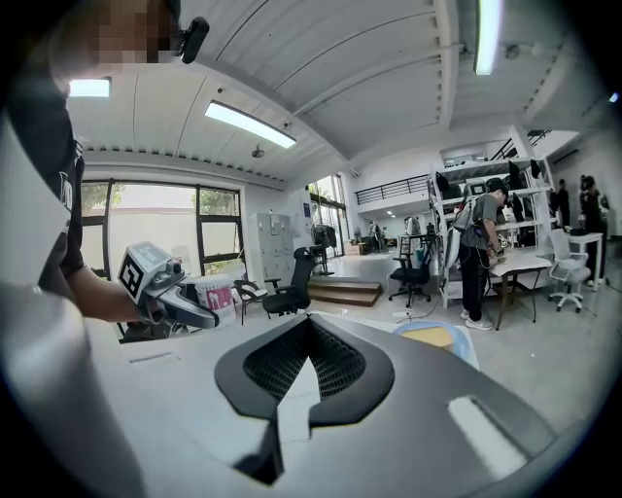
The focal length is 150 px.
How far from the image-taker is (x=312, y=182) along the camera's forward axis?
337.0cm

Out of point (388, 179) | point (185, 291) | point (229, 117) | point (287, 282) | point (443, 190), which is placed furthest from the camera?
point (388, 179)

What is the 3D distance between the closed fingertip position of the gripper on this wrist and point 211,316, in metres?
0.154

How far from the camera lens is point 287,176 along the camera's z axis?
11.754 ft

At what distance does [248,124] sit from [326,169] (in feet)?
6.698

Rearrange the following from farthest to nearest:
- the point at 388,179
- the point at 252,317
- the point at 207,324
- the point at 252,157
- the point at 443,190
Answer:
the point at 388,179 → the point at 252,157 → the point at 252,317 → the point at 443,190 → the point at 207,324

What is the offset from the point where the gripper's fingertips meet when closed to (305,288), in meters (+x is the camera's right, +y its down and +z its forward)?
(-0.079, 0.504, 1.664)

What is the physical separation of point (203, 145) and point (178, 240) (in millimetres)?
1720

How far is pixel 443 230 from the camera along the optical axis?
1545mm

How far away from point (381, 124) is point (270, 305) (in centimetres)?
318.0

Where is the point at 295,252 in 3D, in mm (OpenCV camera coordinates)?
(-241, 128, 2101)

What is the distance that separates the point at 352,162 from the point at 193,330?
4158 mm

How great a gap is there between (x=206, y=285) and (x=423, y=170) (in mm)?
7858

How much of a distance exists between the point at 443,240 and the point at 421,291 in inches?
40.30

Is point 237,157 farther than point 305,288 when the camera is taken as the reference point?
Yes

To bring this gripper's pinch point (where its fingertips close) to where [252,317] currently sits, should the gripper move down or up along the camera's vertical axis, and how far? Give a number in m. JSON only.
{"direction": "down", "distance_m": 1.186}

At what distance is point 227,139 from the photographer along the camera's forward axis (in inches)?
72.13

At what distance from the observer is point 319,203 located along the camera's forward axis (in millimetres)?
5199

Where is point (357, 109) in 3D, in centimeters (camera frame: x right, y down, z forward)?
(63.5, -191.2, 161.2)

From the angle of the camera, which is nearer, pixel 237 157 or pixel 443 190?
pixel 443 190

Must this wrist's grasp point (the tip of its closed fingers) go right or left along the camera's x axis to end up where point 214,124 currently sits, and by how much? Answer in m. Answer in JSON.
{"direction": "left", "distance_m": 1.340}

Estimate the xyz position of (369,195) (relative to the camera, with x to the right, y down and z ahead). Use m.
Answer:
(2.350, -1.994, 5.655)

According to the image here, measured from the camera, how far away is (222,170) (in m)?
2.486

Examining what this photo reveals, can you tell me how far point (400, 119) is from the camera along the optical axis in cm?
171.9

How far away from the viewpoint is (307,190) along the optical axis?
4810 mm

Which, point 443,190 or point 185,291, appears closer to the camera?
point 185,291

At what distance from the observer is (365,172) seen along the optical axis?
573.0 cm
